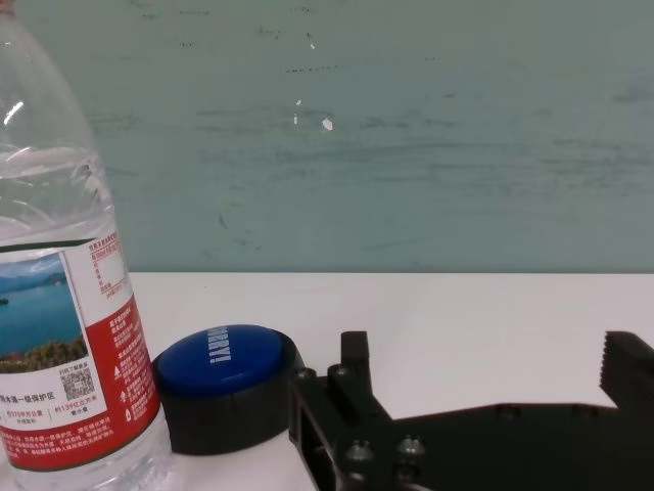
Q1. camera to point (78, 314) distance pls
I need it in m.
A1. Its depth is about 0.227 m.

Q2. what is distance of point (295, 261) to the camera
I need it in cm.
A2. Approximately 53.0 cm.

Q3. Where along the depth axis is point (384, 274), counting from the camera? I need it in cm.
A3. Depth: 50.1 cm.

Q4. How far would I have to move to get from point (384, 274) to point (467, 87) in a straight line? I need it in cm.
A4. ~15.7 cm

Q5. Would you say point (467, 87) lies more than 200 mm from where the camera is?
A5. yes

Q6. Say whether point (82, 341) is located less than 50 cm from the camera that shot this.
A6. yes

